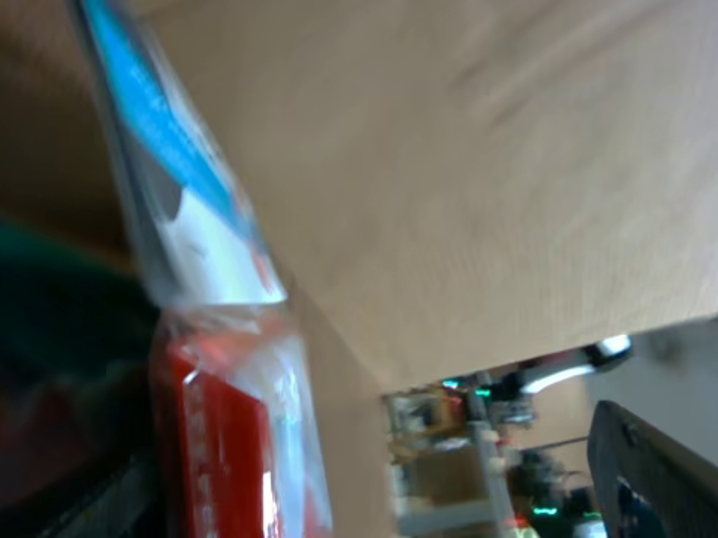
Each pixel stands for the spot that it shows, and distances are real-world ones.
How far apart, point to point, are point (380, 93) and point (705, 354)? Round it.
Approx. 455 centimeters
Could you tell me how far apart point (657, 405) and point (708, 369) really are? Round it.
Approx. 49 centimeters
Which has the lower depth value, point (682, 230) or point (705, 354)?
Point (682, 230)
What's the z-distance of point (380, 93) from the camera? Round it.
Approx. 23 centimeters
